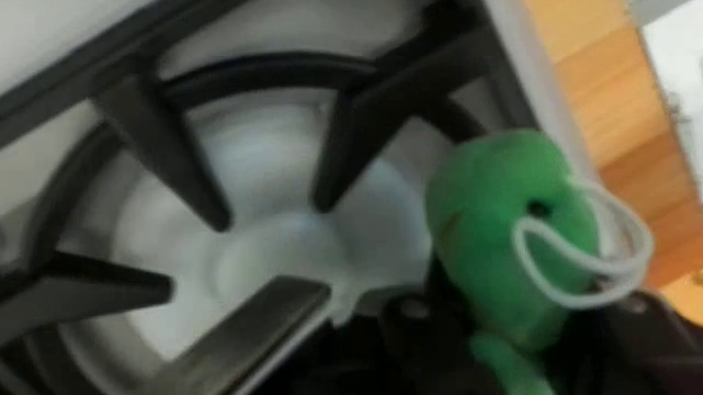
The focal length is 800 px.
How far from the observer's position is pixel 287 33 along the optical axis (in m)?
0.164

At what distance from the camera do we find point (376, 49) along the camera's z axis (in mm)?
168

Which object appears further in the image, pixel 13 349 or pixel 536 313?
pixel 13 349

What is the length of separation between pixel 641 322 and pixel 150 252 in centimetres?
10.6

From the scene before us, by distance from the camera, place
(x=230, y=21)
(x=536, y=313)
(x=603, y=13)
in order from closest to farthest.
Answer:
(x=536, y=313), (x=230, y=21), (x=603, y=13)

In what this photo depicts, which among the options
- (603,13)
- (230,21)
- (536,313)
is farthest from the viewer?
(603,13)

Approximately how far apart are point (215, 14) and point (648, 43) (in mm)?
111

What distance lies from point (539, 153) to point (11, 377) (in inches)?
4.97

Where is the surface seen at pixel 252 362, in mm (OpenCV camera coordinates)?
(-14, 23, 115)

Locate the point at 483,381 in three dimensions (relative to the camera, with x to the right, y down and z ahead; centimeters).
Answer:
(1.7, 2.4, 10.3)

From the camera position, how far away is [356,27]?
16.6 cm

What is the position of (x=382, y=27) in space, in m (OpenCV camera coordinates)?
(0.006, -0.035, 0.166)

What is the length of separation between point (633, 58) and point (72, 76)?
0.132 meters

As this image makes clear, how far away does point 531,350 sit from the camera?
136 mm

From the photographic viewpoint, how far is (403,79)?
158mm

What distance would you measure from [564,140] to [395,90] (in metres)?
0.054

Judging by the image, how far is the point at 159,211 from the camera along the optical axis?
175 millimetres

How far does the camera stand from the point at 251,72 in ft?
0.517

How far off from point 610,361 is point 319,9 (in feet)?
0.289

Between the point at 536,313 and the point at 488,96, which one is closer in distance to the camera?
the point at 536,313

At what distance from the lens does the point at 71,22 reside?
6.24 inches

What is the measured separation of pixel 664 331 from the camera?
11.9 centimetres

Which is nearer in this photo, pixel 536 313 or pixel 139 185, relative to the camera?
pixel 536 313
